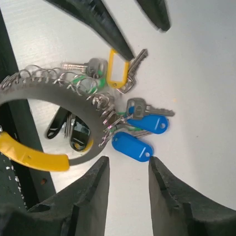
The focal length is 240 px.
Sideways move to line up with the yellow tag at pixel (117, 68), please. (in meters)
left: 0.012 meters

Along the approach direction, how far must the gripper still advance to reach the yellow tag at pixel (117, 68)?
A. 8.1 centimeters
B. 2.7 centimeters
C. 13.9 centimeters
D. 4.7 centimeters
C

